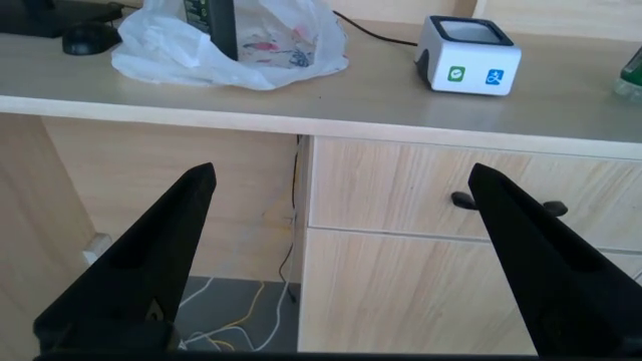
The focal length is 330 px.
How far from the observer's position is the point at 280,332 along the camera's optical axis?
1.08 metres

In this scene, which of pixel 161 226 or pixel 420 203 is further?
pixel 420 203

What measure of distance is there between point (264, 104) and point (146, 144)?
67.5 cm

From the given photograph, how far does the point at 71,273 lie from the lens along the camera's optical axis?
104.3cm

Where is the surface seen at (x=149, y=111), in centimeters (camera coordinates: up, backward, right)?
(7.8, -33.4, -17.0)

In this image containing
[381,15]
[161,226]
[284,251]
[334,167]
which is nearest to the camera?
[161,226]

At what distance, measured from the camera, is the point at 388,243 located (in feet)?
1.43

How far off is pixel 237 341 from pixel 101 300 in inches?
43.99

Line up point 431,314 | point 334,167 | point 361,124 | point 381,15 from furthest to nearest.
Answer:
point 381,15
point 431,314
point 334,167
point 361,124

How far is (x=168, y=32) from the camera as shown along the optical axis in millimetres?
302

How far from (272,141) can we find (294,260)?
1.504ft

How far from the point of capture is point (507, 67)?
374 mm

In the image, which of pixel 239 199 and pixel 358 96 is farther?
pixel 239 199

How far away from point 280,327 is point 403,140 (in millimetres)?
934

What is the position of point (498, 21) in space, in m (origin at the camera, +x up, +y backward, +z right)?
(0.368, -0.710, 0.401)

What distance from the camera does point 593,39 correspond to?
0.66 metres

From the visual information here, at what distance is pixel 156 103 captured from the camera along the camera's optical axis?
0.34m

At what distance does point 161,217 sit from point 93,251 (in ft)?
4.12

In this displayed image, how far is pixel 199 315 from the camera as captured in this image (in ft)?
3.64

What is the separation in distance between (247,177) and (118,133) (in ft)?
1.16

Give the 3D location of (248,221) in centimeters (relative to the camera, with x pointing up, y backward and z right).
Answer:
(-10.3, -103.4, -21.4)

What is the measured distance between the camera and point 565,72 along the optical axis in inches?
18.83

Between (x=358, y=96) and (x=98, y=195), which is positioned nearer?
(x=358, y=96)
